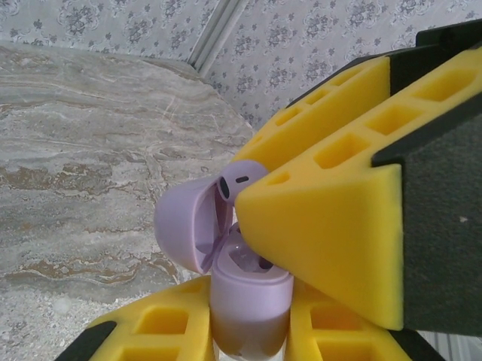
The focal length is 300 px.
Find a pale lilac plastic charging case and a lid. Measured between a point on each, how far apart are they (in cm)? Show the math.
Pale lilac plastic charging case: at (251, 289), depth ≈ 6.2 cm
Lid: at (193, 218), depth ≈ 6.9 cm
Gap in the image plane ≈ 2.0 cm
Depth gap = 6.9 − 6.2 = 0.7 cm
Straight-line distance = √(gap in the image plane² + depth gap²) = √(2.0² + 0.7²) = 2.1 cm
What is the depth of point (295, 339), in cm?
5.8
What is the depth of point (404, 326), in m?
0.051
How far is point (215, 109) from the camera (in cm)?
59.9
